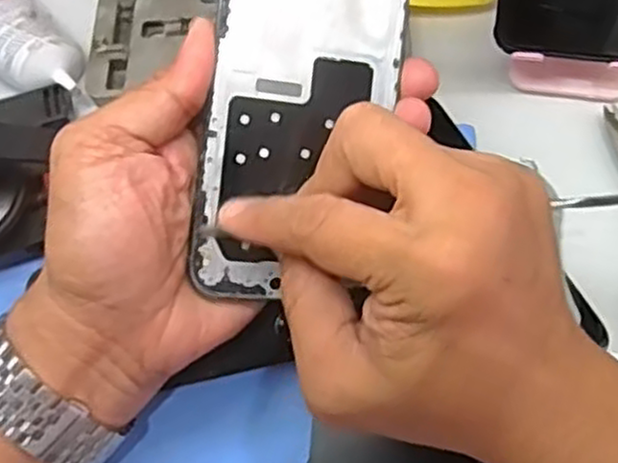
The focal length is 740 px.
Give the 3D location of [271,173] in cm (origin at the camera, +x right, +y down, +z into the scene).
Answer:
(-1.4, -2.3, 28.4)

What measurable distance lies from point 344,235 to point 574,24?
19.7 cm

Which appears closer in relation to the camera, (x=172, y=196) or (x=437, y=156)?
(x=437, y=156)

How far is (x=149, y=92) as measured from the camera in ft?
0.868

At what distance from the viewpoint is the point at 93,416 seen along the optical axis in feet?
0.942

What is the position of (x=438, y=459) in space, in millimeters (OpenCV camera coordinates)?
(55, 94, 316)

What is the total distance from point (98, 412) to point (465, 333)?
0.144 m

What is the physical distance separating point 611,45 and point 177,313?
0.241 m

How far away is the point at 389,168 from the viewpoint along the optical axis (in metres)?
0.234

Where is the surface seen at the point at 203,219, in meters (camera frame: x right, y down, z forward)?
(-0.038, -0.006, 0.281)

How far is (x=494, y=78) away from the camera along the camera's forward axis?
15.49 inches

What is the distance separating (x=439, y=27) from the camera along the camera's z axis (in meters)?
0.402

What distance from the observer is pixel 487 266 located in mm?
213

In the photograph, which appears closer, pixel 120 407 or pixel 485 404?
pixel 485 404

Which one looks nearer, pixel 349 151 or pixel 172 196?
pixel 349 151

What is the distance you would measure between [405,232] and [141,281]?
0.099 m

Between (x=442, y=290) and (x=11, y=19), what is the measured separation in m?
0.317

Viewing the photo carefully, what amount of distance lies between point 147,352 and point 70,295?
3.5cm

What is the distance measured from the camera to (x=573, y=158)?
14.51 inches

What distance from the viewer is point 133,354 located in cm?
27.9

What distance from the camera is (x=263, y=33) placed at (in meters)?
0.278
